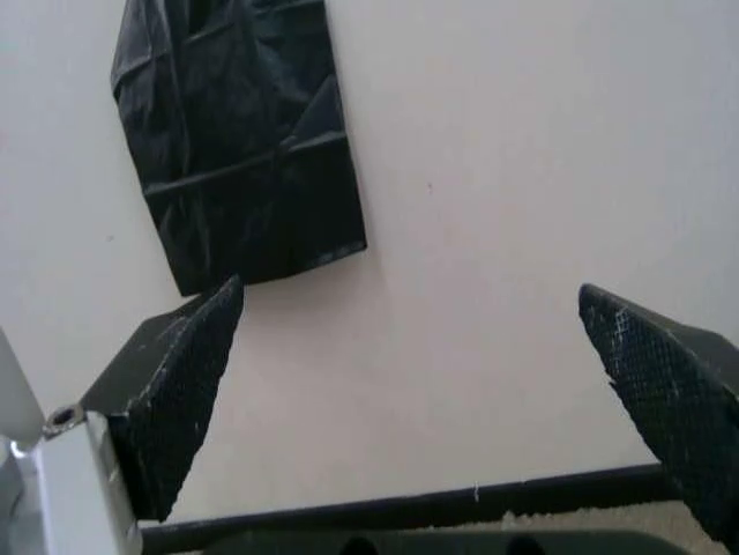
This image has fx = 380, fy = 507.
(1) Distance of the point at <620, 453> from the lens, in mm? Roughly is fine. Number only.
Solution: 582
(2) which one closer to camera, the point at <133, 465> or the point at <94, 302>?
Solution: point at <133, 465>
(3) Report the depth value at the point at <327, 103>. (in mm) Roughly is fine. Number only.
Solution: 468
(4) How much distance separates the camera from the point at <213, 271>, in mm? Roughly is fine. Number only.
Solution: 530
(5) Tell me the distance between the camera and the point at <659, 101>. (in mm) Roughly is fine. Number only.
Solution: 438
